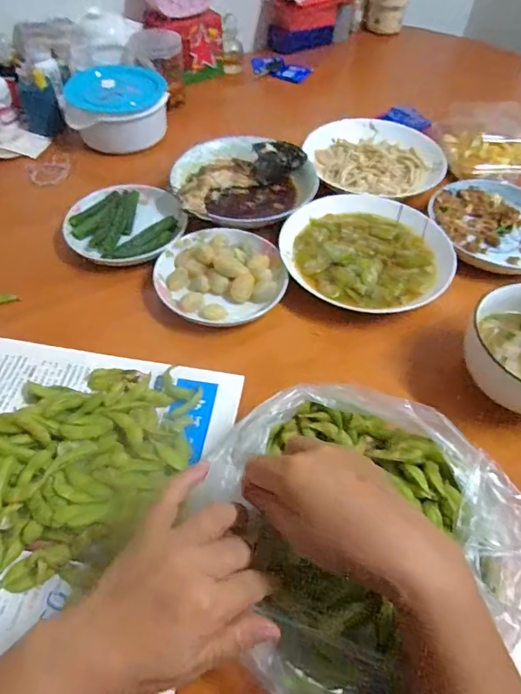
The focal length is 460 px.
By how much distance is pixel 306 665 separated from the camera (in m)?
0.308

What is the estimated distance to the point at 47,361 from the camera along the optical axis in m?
0.491

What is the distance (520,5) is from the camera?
119.6 centimetres

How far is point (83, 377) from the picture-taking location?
47.7cm

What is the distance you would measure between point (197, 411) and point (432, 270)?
328mm

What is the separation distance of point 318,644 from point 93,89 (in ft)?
2.627

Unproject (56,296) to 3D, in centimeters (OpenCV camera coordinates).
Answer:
(-27.8, -6.8, 61.5)

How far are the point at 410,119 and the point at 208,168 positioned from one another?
14.45 inches

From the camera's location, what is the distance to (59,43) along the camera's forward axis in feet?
2.586

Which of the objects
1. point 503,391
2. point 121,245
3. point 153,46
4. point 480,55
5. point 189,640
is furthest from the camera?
point 480,55

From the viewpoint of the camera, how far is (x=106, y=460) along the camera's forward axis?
384 millimetres

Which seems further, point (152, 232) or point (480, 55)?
point (480, 55)

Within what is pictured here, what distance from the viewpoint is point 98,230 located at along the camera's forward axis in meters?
0.594

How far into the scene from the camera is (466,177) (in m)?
0.699

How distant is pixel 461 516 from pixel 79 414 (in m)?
0.327

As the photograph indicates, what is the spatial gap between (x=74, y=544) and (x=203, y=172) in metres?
0.508

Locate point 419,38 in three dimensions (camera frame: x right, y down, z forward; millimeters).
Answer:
(360, -704, 1079)

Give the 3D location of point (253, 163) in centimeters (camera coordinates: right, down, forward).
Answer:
(-1.1, -26.2, 66.0)

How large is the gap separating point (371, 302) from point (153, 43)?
626 mm

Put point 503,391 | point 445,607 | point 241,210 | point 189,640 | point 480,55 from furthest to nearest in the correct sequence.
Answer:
1. point 480,55
2. point 241,210
3. point 503,391
4. point 189,640
5. point 445,607

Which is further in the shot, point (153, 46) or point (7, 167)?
point (153, 46)

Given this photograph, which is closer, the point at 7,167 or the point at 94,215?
the point at 94,215

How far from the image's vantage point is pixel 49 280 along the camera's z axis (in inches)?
24.15
